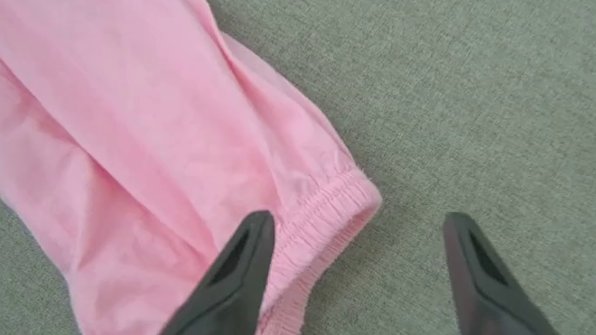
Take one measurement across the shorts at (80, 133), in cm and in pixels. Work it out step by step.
True size ≈ 13.3 cm
Edge pixels: (8, 205), (208, 7)
Size in the image = √((208 − 8)² + (205 − 7)²) = 281 px
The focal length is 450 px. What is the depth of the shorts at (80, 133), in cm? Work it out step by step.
Depth = focal length × true size ÷ size in the image = 450 × 13.3 ÷ 281 = 21.3 cm
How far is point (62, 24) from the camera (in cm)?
21.9
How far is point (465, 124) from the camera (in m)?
0.228
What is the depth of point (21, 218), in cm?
21.6
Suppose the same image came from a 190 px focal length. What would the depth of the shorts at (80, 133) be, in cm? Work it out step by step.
Depth = focal length × true size ÷ size in the image = 190 × 13.3 ÷ 281 = 9.0 cm
